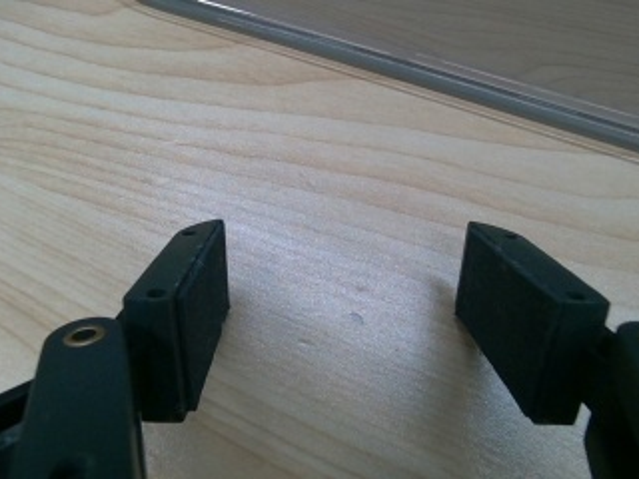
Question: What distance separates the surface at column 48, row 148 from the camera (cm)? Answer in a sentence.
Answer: The surface at column 48, row 148 appears at a camera distance of 13.1 cm.

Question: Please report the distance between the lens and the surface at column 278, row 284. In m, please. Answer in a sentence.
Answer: Measured from the camera, the surface at column 278, row 284 is 0.112 m away.

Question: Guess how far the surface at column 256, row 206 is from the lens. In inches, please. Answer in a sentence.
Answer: Relative to the camera, the surface at column 256, row 206 sits at a depth of 4.9 in.

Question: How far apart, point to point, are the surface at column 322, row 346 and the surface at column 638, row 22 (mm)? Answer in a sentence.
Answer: As the crow flies, the surface at column 322, row 346 to the surface at column 638, row 22 is 175 mm.

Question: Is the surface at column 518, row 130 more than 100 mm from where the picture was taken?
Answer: Yes.

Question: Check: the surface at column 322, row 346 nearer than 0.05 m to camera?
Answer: No.

